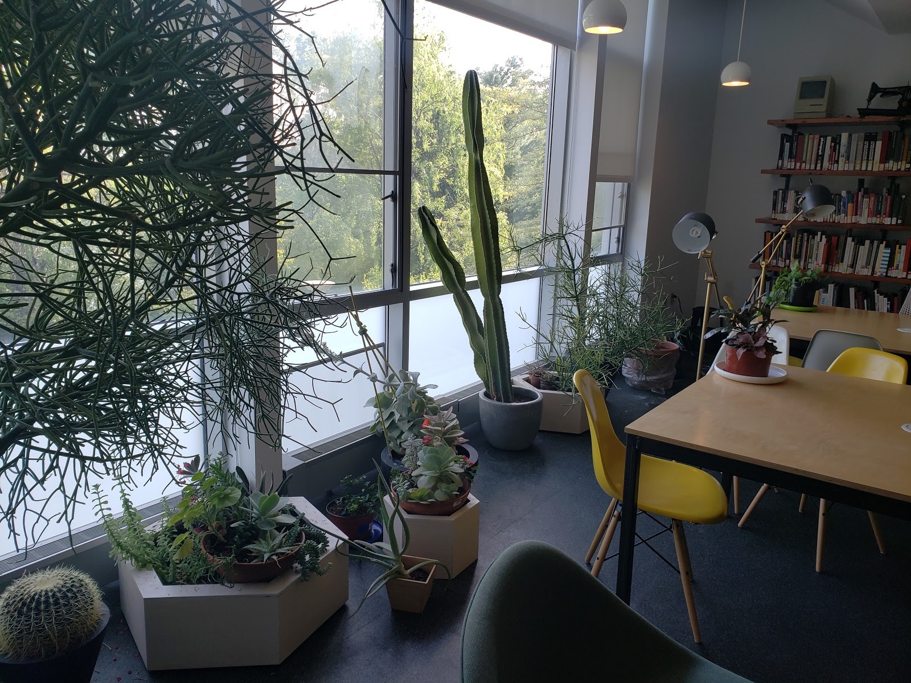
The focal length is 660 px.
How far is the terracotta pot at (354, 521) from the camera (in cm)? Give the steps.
Opposite edges: (326, 508), (371, 530)
Actual size ≈ 20.8 cm
Size in pixels = √((371 - 326)² + (530 - 508)²) = 50 px
Depth = focal length × actual size / size in pixels = 660 × 20.8 / 50 = 274.6 cm
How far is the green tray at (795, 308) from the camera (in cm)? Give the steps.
Opposite edges: (778, 306), (816, 309)
Actual size ≈ 26.4 cm
Size in pixels = √((816 - 778)² + (309 - 306)²) = 38 px
Depth = focal length × actual size / size in pixels = 660 × 26.4 / 38 = 458.5 cm
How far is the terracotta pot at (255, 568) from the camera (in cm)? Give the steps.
Opposite edges: (217, 572), (304, 538)
Actual size ≈ 29.4 cm
Size in pixels = √((304 - 217)² + (572 - 538)²) = 93 px
Depth = focal length × actual size / size in pixels = 660 × 29.4 / 93 = 208.6 cm
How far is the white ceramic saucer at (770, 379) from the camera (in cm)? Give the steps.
Opposite edges: (712, 369), (787, 376)
Actual size ≈ 31.5 cm
Size in pixels = √((787 - 712)² + (376 - 369)²) = 75 px
Depth = focal length × actual size / size in pixels = 660 × 31.5 / 75 = 277.2 cm
